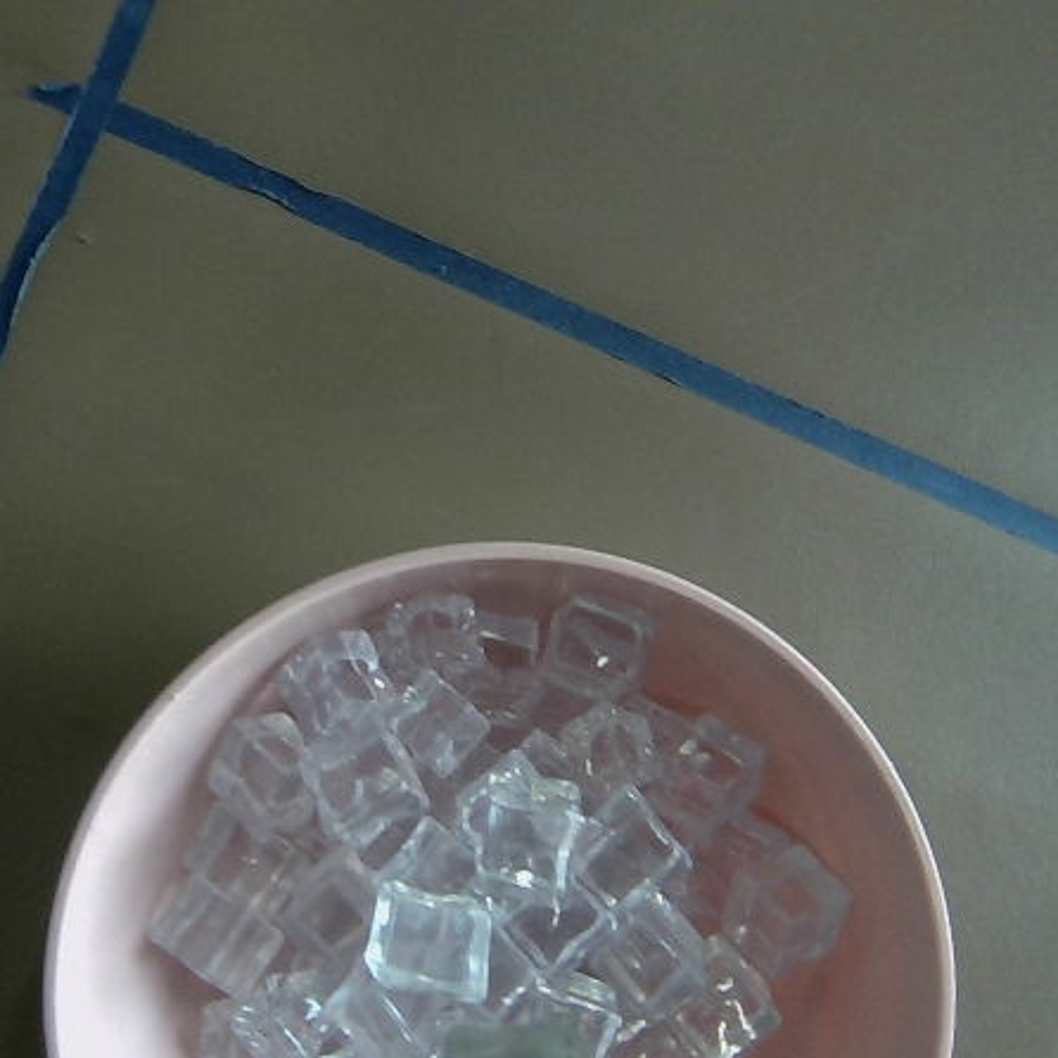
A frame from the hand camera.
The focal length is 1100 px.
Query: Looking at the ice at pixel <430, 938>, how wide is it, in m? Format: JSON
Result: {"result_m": 0.029}
